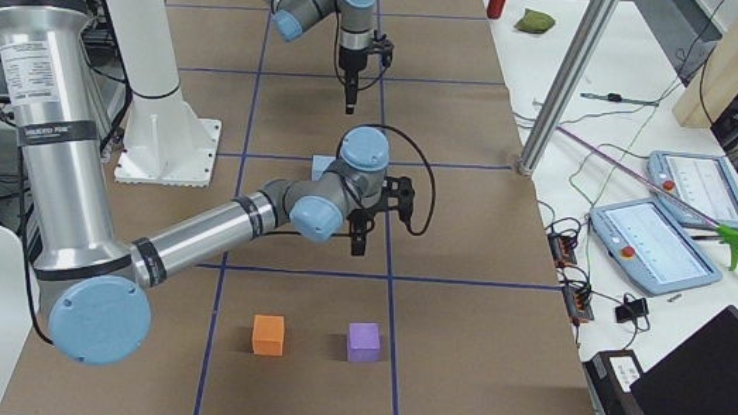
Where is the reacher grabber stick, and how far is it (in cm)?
(734, 233), 134.1 cm
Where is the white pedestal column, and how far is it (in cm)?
(164, 139), 136.4 cm
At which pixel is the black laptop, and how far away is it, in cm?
(694, 397), 86.2 cm
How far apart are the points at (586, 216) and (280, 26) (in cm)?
99.0
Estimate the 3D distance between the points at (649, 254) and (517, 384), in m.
0.62
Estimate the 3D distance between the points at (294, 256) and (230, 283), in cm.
16.9
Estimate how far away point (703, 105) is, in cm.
164.7
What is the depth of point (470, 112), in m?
1.59
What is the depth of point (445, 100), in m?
1.62
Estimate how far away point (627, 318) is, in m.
1.27
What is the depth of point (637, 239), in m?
1.41
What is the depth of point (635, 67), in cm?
192.7
